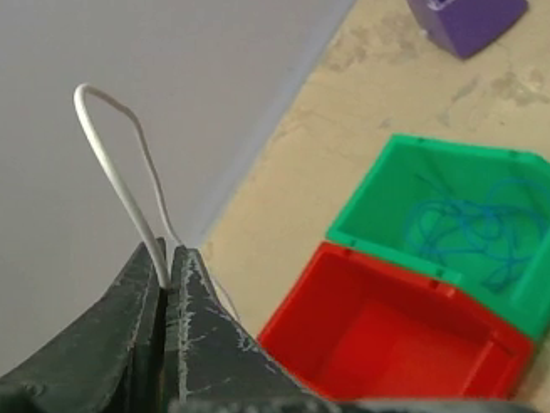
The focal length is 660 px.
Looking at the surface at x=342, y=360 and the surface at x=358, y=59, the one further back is the surface at x=358, y=59.
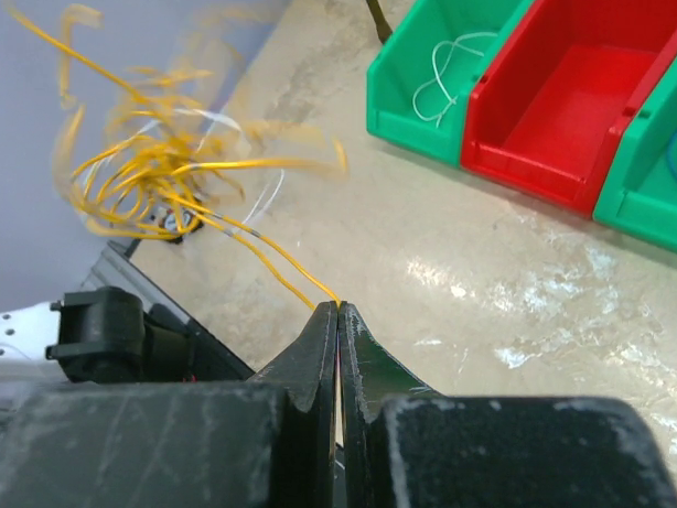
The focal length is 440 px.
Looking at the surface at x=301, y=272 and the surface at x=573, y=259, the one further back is the surface at x=301, y=272.
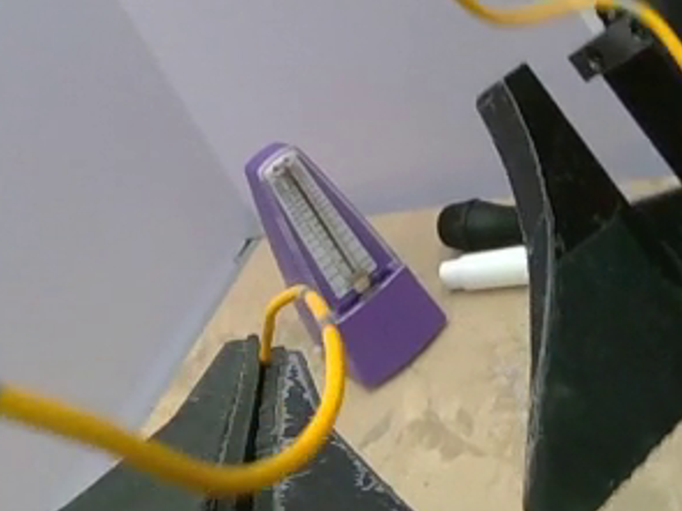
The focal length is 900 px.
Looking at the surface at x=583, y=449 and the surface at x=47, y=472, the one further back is the surface at x=47, y=472.
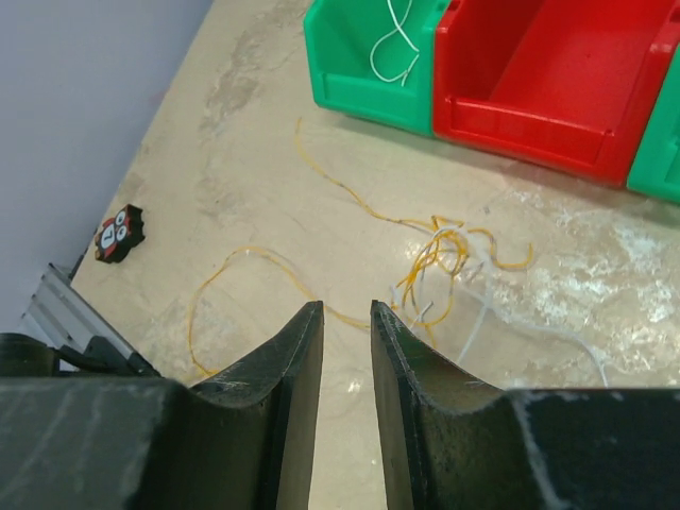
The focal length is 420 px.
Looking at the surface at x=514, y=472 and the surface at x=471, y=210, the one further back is the surface at x=471, y=210.
